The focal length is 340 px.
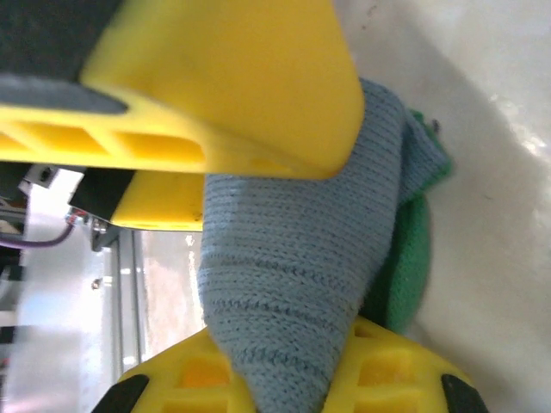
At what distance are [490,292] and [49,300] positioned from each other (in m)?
0.51

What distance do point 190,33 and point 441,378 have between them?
6.8 centimetres

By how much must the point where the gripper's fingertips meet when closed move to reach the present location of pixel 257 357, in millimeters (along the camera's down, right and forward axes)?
(-10, -4, -34)

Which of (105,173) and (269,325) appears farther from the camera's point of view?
(105,173)

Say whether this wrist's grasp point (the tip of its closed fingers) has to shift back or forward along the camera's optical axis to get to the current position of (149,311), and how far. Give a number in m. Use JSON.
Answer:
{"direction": "forward", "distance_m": 0.112}

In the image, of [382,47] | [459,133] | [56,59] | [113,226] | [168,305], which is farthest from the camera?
[113,226]

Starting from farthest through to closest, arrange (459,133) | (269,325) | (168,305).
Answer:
(168,305) → (459,133) → (269,325)

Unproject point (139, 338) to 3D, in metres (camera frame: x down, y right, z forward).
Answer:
(0.080, -0.085, 0.209)

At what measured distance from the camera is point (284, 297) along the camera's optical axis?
0.06m

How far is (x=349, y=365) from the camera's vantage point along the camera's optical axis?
2.67 inches

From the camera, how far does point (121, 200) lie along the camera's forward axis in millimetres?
118

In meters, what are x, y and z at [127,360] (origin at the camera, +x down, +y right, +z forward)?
(0.098, -0.096, 0.217)

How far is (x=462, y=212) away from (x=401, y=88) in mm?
42

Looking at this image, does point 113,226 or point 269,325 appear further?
point 113,226

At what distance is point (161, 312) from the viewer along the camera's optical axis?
0.633ft

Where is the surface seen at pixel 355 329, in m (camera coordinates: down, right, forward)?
(0.029, 0.019, 0.080)

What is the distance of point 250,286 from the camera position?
0.205 feet

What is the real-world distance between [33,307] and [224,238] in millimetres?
611

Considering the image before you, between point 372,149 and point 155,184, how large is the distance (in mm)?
79

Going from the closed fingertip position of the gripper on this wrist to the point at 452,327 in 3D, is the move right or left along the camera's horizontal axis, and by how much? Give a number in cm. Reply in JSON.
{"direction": "right", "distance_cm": 4.1}

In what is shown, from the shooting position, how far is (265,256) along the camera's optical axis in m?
0.06

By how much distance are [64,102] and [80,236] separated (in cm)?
39.4

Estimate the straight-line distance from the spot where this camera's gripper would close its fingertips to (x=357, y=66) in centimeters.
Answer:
9.1

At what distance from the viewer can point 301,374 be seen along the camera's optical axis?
59 mm

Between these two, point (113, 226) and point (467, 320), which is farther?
point (113, 226)

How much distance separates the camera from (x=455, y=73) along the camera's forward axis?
0.09 meters

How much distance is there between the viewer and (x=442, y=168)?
0.09 metres
